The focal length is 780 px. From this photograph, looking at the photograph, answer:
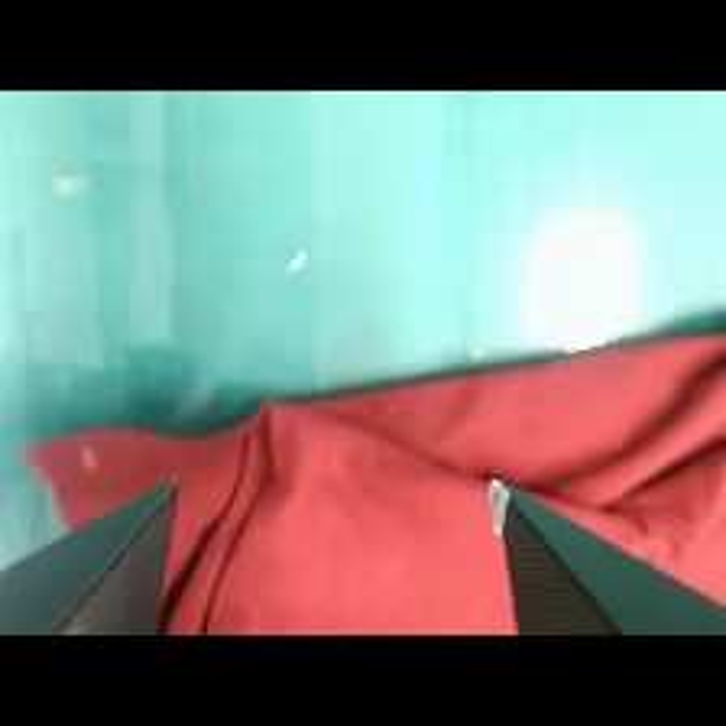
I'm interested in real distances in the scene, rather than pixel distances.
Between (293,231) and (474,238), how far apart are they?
63 millimetres

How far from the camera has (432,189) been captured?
26.6 cm

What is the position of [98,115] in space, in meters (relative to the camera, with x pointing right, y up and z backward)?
(-0.077, 0.083, -0.249)

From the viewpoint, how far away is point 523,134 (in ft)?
0.867

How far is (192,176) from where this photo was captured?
0.257 metres

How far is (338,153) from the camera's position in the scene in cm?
26.0

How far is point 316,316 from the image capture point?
0.272m

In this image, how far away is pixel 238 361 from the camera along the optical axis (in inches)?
10.71

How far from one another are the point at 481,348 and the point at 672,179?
0.086 m

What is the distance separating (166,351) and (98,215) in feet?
0.165

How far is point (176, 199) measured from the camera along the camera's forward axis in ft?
0.850

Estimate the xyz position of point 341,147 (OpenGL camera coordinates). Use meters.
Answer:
(0.001, 0.076, -0.260)

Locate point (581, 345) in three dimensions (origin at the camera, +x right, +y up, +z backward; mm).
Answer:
(87, 11, -279)

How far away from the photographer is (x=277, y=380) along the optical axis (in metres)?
0.275

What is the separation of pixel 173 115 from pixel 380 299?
3.62 inches

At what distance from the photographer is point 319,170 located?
0.261 m

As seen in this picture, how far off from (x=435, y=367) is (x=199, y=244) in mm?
93

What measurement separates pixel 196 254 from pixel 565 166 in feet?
0.426
